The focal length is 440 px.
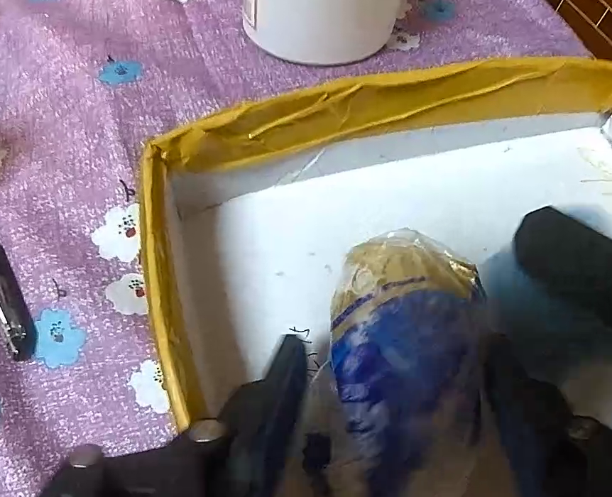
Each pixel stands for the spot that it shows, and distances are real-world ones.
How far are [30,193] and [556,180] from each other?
0.795 feet

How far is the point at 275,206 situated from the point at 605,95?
0.170 m

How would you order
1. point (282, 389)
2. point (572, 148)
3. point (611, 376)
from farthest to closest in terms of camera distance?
point (572, 148) → point (611, 376) → point (282, 389)

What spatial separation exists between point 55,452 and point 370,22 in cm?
22.9

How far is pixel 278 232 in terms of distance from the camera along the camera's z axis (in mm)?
165

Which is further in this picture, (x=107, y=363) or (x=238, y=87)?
(x=238, y=87)

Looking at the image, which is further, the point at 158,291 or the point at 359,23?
the point at 359,23

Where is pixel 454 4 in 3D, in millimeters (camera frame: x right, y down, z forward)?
(87, -154, 232)

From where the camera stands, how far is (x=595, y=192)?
17.7 centimetres

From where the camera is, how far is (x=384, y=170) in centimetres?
17.6

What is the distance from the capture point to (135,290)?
0.509ft

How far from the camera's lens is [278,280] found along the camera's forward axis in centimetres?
15.7

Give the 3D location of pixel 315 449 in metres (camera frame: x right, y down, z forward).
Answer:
(0.001, 0.062, 0.127)

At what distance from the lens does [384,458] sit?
98mm

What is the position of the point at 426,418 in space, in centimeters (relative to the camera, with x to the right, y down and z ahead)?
(2.8, 4.2, 9.8)

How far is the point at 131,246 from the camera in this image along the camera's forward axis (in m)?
0.162

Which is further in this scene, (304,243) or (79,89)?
(79,89)

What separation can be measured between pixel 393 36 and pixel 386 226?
0.404 feet

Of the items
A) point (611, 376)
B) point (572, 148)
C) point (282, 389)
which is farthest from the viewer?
point (572, 148)

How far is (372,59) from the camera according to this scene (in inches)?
8.38

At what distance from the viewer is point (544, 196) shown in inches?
6.87

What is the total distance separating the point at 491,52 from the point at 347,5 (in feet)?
0.314

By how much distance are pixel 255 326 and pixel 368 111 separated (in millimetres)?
87
